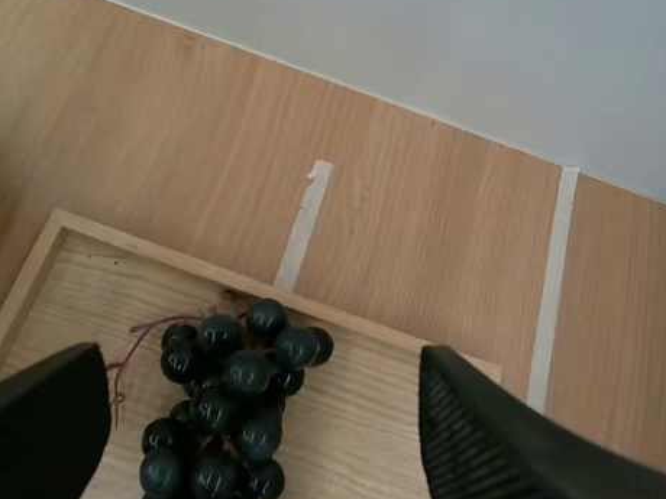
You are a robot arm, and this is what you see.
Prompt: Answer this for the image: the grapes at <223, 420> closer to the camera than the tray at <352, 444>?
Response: Yes

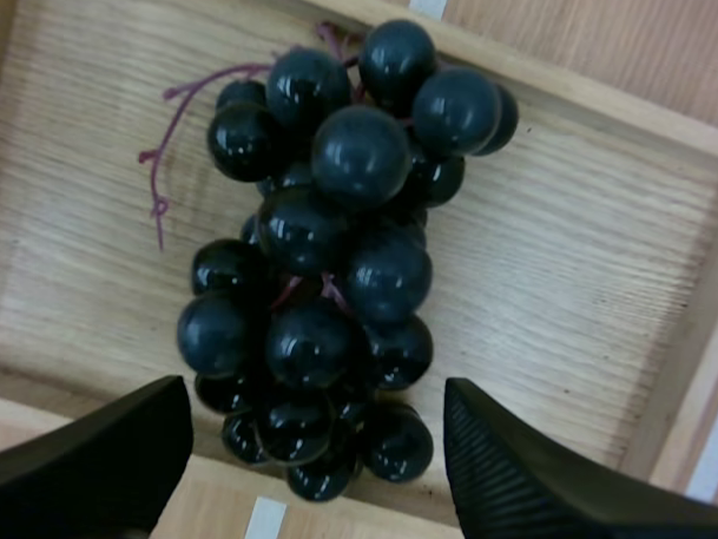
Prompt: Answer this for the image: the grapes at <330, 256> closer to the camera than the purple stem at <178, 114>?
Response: Yes

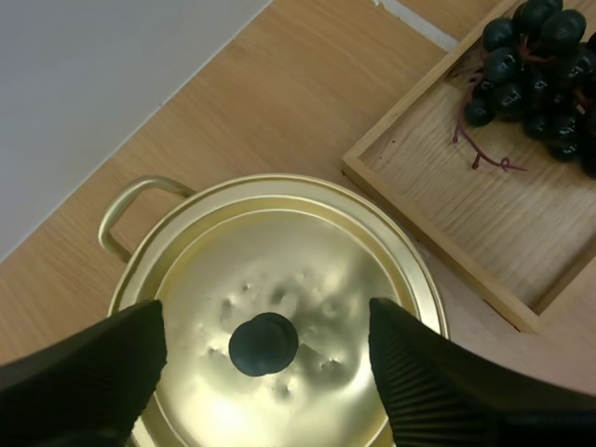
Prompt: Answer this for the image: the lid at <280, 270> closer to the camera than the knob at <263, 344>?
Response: No

